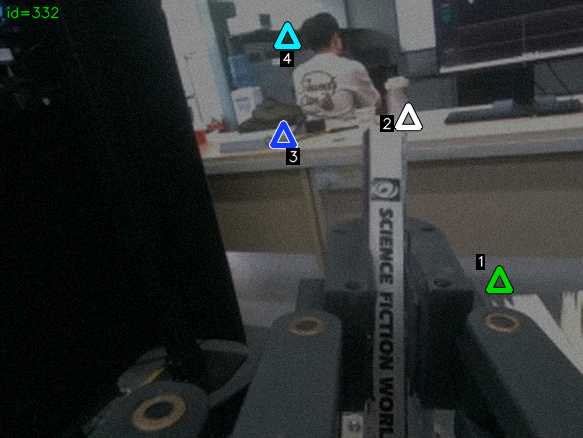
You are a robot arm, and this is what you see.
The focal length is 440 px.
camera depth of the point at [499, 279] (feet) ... 6.0
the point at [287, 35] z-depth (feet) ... 15.3
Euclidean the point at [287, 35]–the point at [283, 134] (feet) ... 11.1
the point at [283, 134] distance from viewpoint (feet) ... 5.5
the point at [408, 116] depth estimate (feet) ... 5.6
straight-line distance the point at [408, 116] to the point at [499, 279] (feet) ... 2.7
